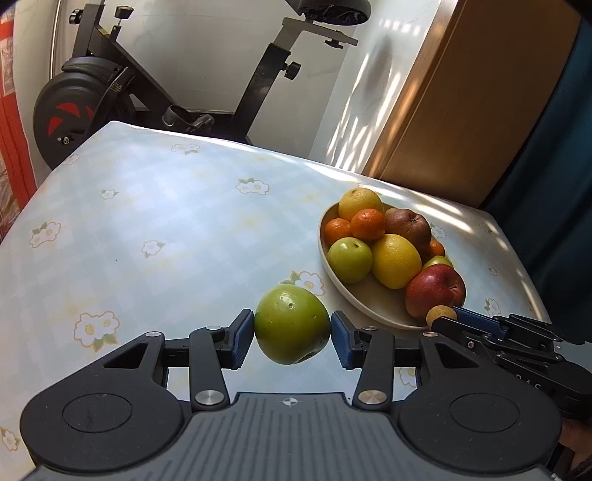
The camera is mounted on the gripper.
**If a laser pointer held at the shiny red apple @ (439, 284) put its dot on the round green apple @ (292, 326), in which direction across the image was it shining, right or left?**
left

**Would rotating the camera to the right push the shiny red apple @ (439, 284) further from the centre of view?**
no

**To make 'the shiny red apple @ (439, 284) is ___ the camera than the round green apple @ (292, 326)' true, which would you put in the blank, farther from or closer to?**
farther from

